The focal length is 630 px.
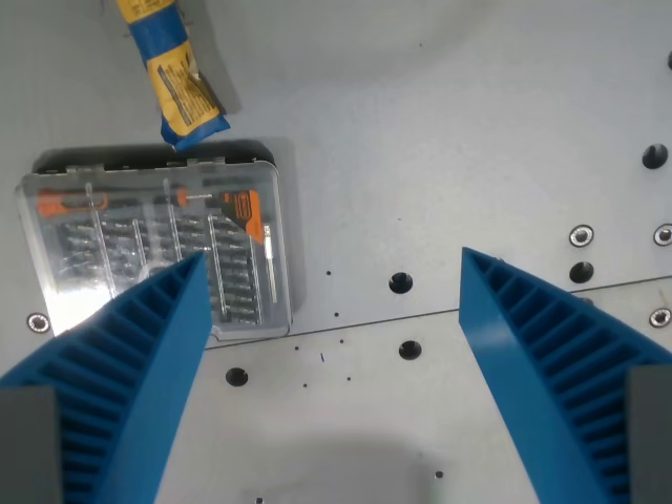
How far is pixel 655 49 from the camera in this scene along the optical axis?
41.0cm

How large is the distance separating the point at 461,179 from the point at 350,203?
0.261 feet

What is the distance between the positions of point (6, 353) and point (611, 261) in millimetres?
466

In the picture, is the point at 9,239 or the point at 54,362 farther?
the point at 9,239

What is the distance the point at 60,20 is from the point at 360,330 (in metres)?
0.295

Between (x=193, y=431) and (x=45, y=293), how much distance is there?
16.7 cm

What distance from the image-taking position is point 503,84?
16.42 inches

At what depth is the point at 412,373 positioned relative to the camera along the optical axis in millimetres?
512

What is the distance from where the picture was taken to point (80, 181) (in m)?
0.420

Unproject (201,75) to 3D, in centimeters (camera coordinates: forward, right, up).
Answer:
(40.6, -8.8, 11.7)

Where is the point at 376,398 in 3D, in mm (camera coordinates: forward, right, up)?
(522, 31, -115)

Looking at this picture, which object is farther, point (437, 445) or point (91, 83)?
point (437, 445)

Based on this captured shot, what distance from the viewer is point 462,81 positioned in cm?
41.6

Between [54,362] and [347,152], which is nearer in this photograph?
[54,362]

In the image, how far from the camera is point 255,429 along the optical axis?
20.99 inches

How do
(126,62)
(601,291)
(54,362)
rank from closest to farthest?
(54,362) < (126,62) < (601,291)

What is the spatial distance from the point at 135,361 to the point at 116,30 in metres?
0.342

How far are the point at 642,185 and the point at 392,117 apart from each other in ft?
0.605

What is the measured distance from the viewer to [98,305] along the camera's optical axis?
0.458 metres

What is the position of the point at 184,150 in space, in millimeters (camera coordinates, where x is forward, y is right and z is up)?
(432, -105, 73)

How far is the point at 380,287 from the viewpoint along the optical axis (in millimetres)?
480

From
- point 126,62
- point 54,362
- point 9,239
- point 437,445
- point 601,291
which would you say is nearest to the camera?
point 54,362

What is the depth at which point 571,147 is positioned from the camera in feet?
1.432
